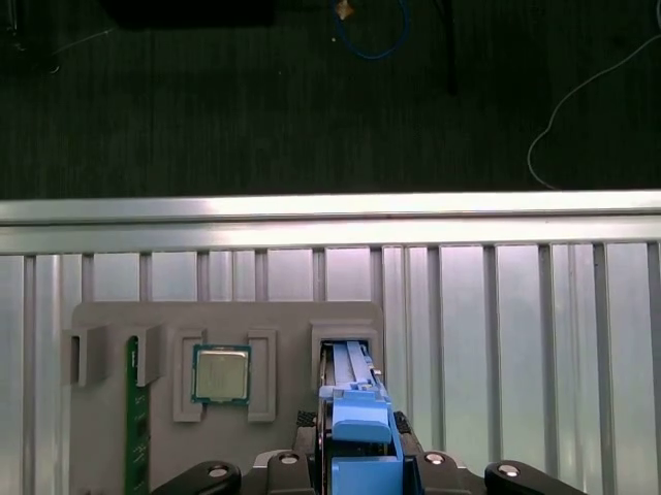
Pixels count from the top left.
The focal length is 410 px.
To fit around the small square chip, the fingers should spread 1.4 inches.
